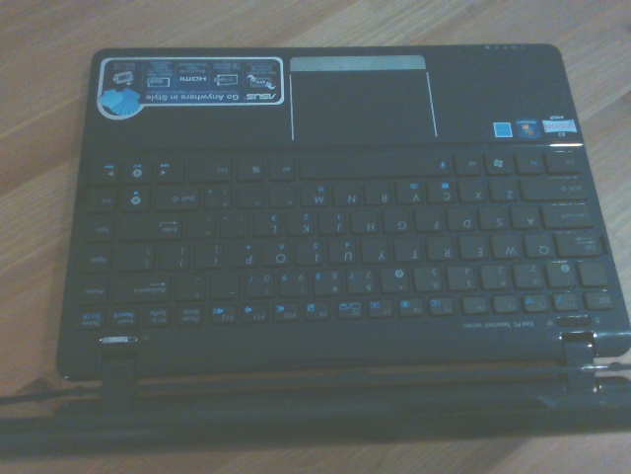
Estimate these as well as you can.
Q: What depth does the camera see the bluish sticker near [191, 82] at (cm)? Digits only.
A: 36.5
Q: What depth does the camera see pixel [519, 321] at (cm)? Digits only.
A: 32.0
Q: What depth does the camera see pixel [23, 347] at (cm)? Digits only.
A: 31.7
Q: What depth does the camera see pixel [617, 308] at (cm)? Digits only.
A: 32.4
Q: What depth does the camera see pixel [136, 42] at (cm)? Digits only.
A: 38.3
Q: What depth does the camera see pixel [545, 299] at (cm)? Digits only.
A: 32.4
